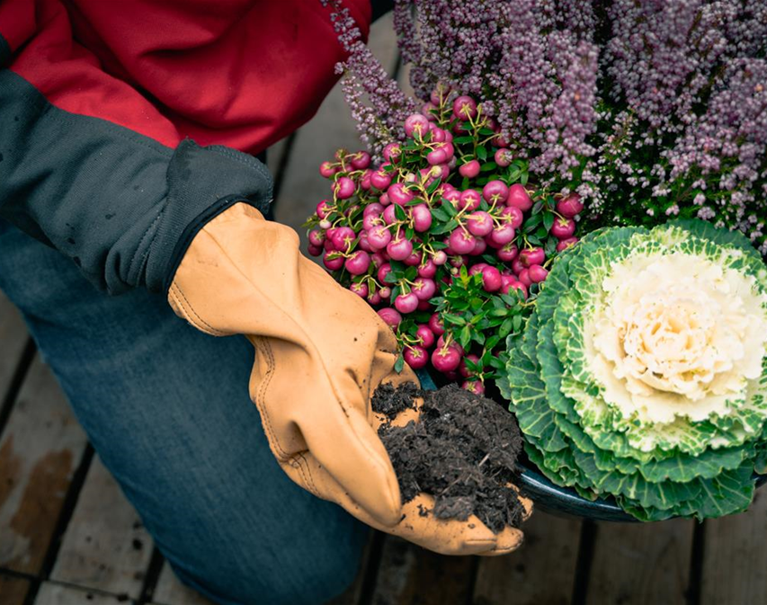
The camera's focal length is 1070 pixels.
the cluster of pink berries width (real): 0.153 m
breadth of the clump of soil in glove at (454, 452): 0.070 m
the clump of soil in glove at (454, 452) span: 0.101 m
